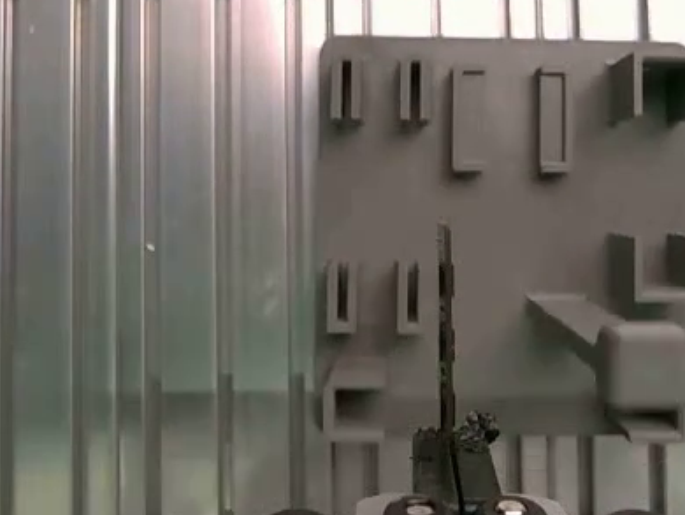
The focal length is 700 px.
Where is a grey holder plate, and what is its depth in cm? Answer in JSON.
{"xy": [550, 150], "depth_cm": 37.4}
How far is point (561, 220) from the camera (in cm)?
38.1
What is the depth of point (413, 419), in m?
0.377
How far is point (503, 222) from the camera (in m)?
0.381
